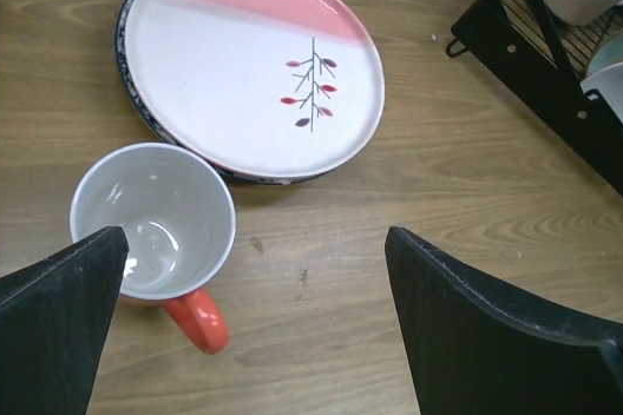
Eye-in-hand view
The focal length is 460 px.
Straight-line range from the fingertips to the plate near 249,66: 23.5 centimeters.
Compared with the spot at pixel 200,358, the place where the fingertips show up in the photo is higher.
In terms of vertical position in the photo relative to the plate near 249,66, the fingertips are further down.
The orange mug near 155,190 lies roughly 14.5 centimeters from the fingertips.
